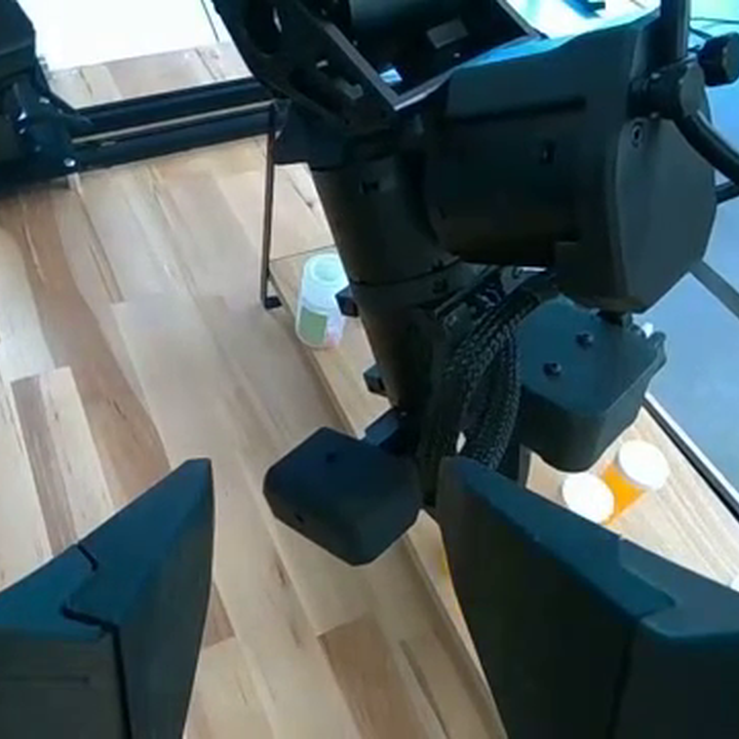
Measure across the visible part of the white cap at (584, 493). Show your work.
True span ≈ 2.8 cm
Edge pixels: (563, 481), (612, 510)
Span in the image = √((612 - 563)² + (510 - 481)²) = 57 px
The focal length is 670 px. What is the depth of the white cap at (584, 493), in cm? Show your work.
Distance = focal length · true span / span in the image = 670 · 2.8 / 57 = 32.9 cm
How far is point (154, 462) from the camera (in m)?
0.46
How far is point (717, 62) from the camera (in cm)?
20.3
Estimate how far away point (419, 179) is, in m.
0.25
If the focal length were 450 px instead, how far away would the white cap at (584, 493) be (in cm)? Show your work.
Distance = focal length · true span / span in the image = 450 · 2.8 / 57 = 22.1 cm
